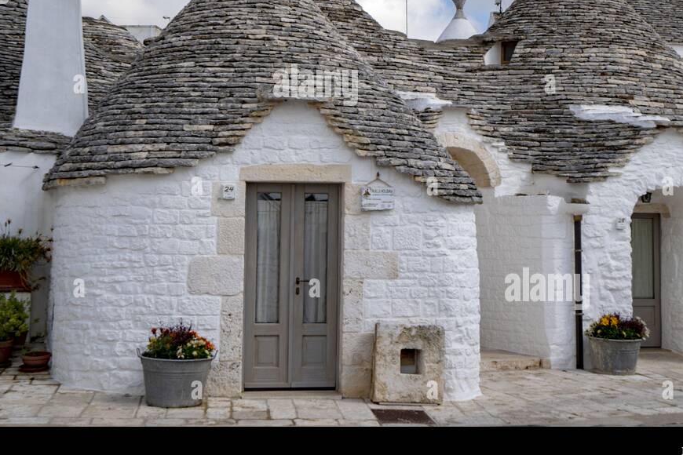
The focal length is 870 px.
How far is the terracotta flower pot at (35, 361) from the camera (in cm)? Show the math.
Edges: (21, 361), (51, 361)
True span: about 33.1 cm
Span in the image = 51 - 21 = 30 px
Distance = focal length * true span / span in the image = 870 * 33.1 / 30 = 959.9 cm
